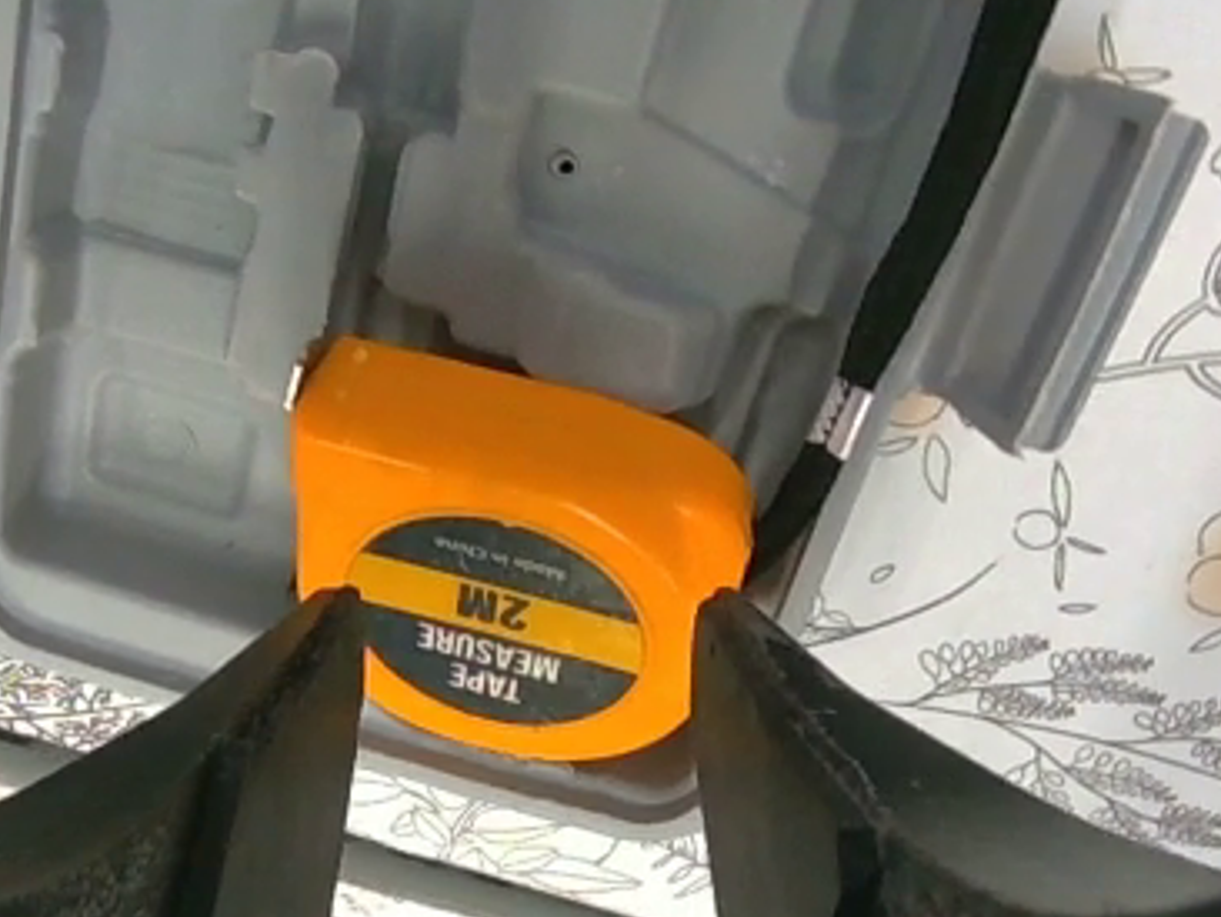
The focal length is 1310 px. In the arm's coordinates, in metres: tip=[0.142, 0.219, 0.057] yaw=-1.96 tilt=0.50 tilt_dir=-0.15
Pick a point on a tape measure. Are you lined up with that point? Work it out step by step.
Tape measure: pixel (535, 531)
Where the gripper would land: (540, 555)
Offset right in the picture ≈ 0.000 m
Offset up in the picture ≈ 0.003 m
Picture right, in the arm's axes = (cos(yaw), sin(yaw)) = (cos(-1.96), sin(-1.96)) = (-0.379, -0.925)
Picture up, in the arm's axes = (-sin(yaw), cos(yaw)) = (0.925, -0.379)
Move = offset right × picture right + offset up × picture up = 0.000 × (-0.379, -0.925) + 0.003 × (0.925, -0.379) = (0.003, -0.001) m
Goal = tip + move = (0.142, 0.219) + (0.003, -0.001) = (0.145, 0.218) m
Length of the move = √(0.003² + (-0.001)²) = 0.003 m
Lined up (within 0.02 m)? 0.003 < 0.02, so yes
